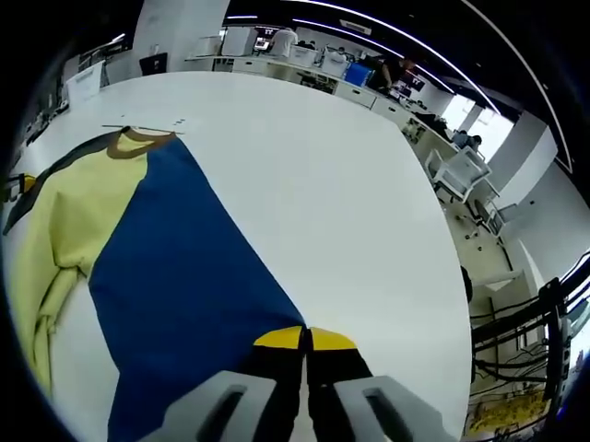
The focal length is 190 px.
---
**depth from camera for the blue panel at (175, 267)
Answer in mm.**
115 mm

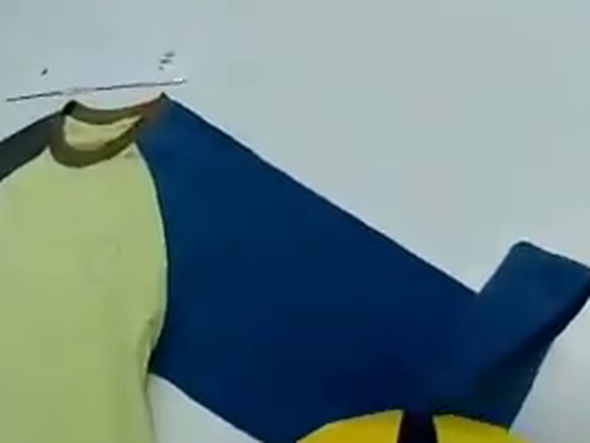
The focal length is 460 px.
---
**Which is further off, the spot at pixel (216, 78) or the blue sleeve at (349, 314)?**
the spot at pixel (216, 78)

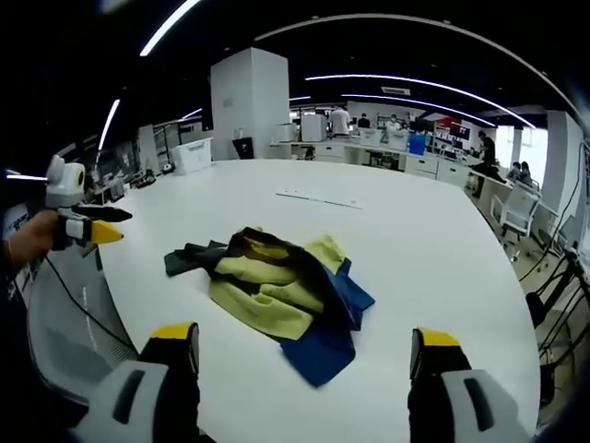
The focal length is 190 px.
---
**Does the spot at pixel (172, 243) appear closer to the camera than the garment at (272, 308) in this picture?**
no

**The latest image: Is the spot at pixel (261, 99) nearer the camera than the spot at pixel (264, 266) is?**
no

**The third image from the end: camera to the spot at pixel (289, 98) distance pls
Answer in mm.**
427 mm

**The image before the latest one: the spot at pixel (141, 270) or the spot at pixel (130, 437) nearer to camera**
the spot at pixel (130, 437)

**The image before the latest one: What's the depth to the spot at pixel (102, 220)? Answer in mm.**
319 mm

